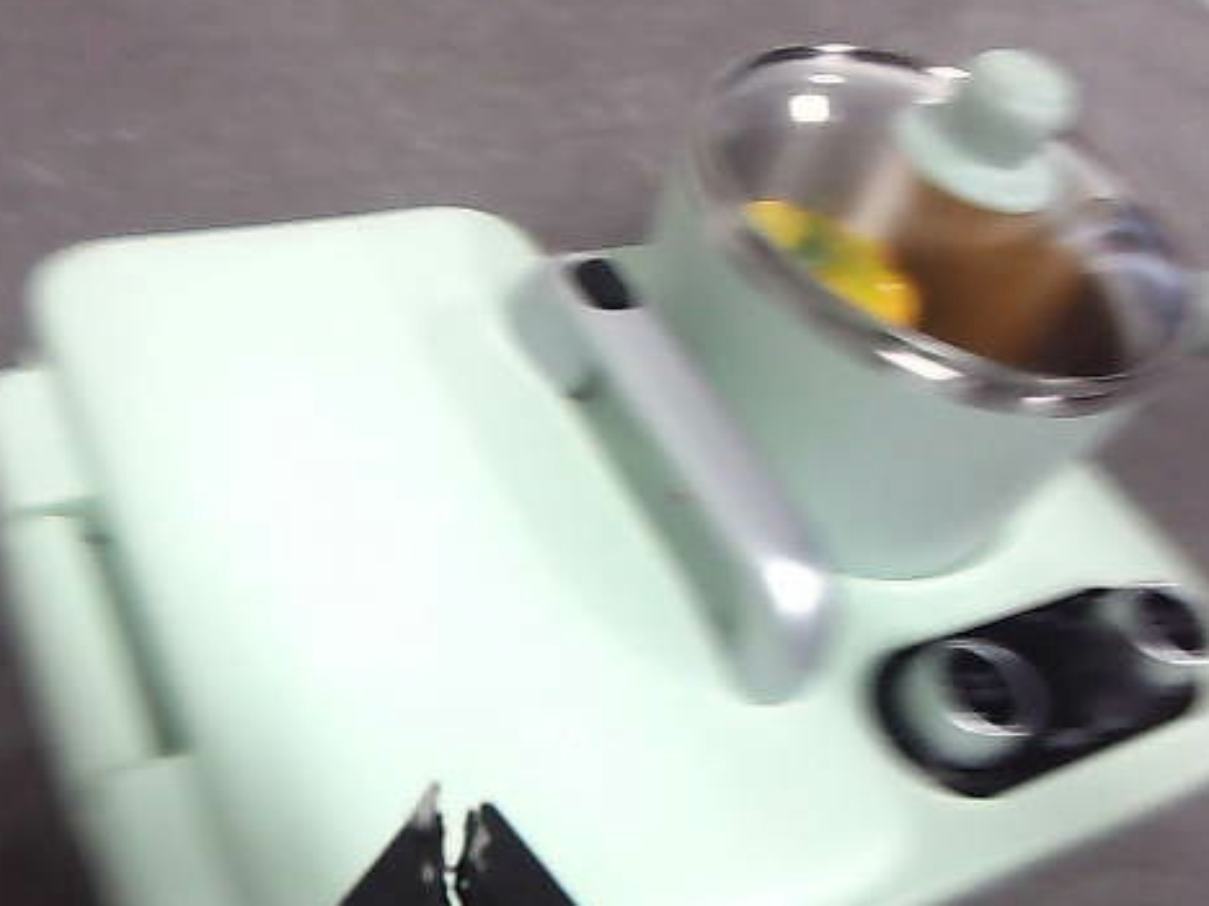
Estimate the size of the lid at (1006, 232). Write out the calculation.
True span ≈ 15.5 cm
Edges: (719, 89), (1181, 320)
Span in the image = √((1181 - 719)² + (320 - 89)²) = 517 px
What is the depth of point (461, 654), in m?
0.291
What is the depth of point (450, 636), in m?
0.293
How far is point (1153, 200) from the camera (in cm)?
69.0
